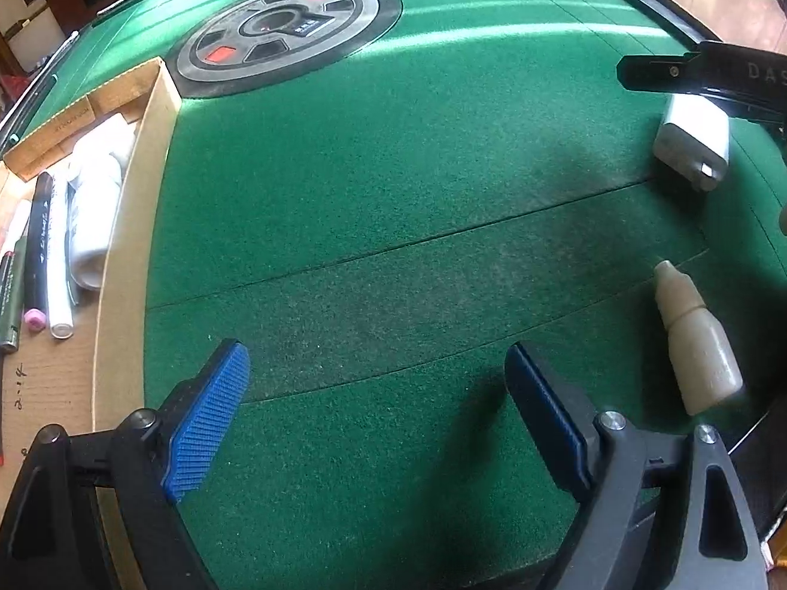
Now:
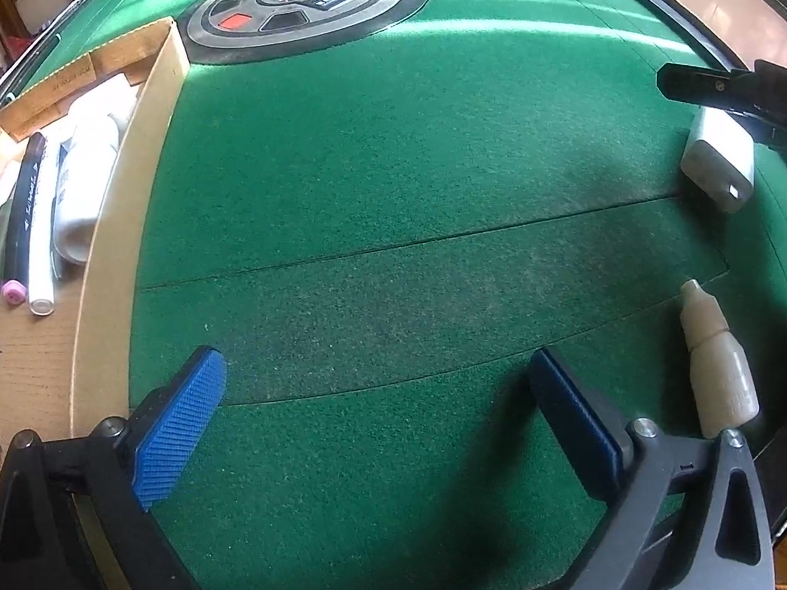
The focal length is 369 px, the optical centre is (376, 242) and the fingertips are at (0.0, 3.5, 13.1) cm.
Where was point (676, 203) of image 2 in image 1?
[649, 187]
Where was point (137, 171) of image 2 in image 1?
[140, 205]
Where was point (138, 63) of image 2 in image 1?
[133, 102]
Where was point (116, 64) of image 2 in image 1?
[112, 105]
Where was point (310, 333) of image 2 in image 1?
[299, 336]
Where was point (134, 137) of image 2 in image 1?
[135, 174]
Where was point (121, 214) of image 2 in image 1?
[128, 244]
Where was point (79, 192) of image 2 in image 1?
[89, 224]
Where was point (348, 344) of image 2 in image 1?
[333, 344]
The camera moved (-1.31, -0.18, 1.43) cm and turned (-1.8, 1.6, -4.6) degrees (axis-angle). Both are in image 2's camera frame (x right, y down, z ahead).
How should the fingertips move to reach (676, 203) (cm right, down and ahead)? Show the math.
Same point in image 1: (649, 187)
Lens distortion: too large to triangulate
Estimated depth ~ 14.2 cm
Right of the camera ~ 15.4 cm
Down from the camera ~ -2.0 cm
Offset = (right, down, depth) - fingertips = (15.4, -2.0, 14.2) - (0.0, 3.5, 13.1) = (15.4, -5.5, 1.1) cm
If I closed now, would that point be between the fingertips? no
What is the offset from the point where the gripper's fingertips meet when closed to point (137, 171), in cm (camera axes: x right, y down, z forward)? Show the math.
Same point in image 1: (140, 205)
Lens distortion: too large to triangulate
Estimated depth ~ 13.7 cm
Right of the camera ~ -10.6 cm
Down from the camera ~ -3.1 cm
Offset = (right, down, depth) - fingertips = (-10.6, -3.1, 13.7) - (0.0, 3.5, 13.1) = (-10.6, -6.6, 0.6) cm
If I closed now, would that point be between the fingertips? no
